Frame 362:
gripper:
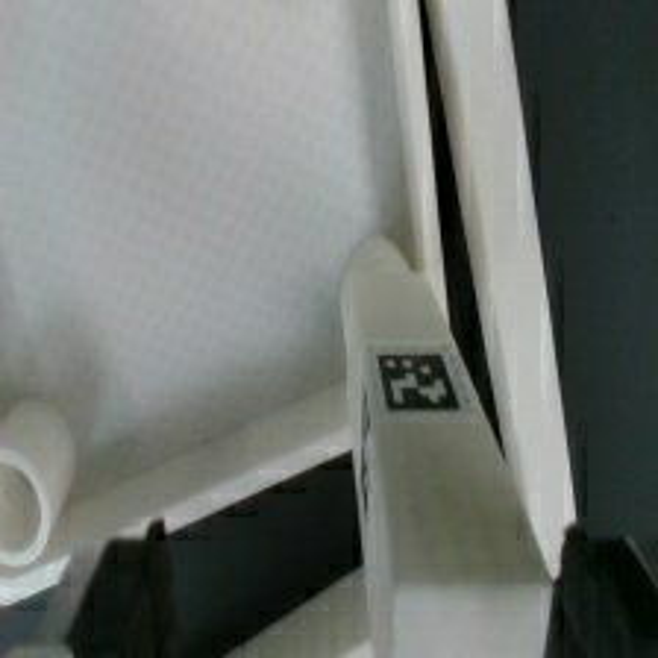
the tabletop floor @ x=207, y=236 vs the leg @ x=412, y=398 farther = the tabletop floor
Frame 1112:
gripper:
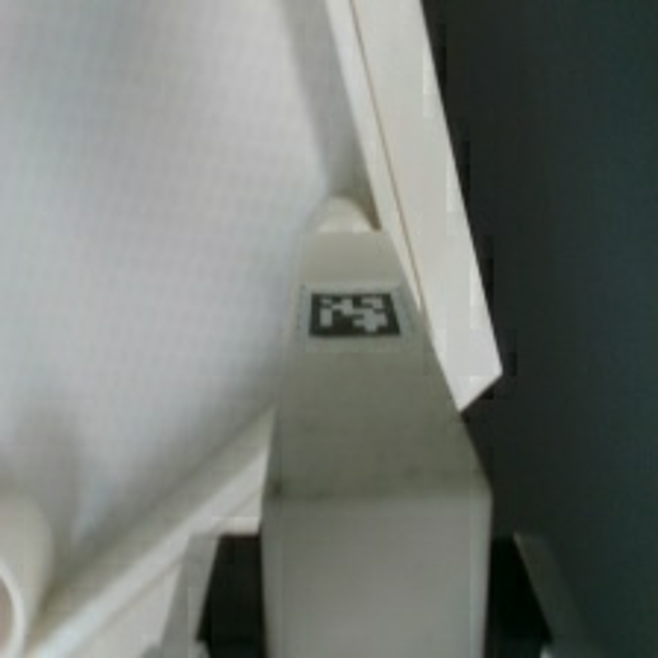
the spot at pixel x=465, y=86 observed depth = 18.8 centimetres
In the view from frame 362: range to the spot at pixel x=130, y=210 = 19.8 centimetres
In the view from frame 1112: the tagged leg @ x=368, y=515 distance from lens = 6.2 centimetres
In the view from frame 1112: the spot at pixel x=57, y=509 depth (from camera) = 20.7 centimetres
